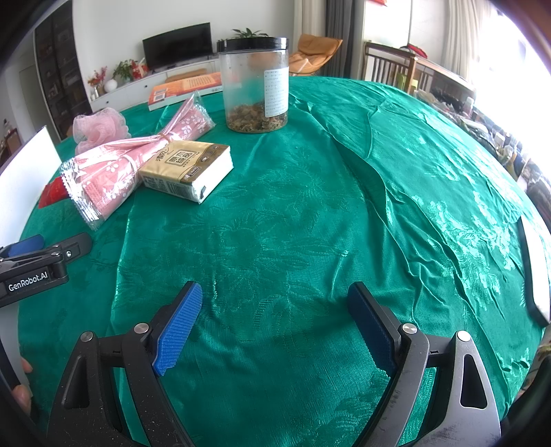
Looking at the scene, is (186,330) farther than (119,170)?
No

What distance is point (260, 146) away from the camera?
0.220 meters

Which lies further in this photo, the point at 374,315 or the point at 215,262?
the point at 215,262

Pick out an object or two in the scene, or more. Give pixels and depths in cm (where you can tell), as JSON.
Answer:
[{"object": "tissue pack", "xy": [188, 168], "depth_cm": 16.0}, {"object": "pouf", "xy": [100, 129]}]

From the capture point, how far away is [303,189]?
0.573 feet

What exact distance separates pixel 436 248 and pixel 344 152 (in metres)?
0.131

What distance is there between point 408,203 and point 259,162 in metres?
0.146

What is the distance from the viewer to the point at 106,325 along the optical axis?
10.0cm

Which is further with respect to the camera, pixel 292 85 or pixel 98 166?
pixel 292 85

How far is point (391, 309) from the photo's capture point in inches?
4.20

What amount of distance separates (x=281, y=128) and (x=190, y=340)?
9.74 inches

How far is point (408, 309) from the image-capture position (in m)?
0.105

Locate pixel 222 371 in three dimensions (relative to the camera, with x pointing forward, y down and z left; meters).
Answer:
(0.091, 0.075, 0.026)

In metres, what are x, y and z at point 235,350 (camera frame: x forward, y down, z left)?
(0.098, 0.065, 0.020)

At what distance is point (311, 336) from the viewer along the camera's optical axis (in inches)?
4.04

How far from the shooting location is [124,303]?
0.111 m

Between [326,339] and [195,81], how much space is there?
54.4 centimetres

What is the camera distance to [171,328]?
0.073 m
